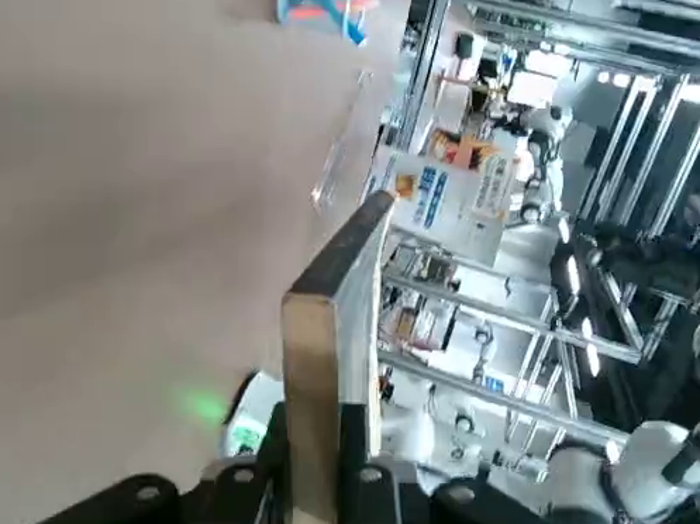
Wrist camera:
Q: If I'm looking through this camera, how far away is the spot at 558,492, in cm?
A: 91.8
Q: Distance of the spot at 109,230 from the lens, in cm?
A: 53.6
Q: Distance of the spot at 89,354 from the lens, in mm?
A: 569
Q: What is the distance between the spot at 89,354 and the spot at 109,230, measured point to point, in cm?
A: 13.6
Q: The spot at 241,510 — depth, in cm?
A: 9.7
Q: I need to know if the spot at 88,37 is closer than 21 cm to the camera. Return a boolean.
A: false
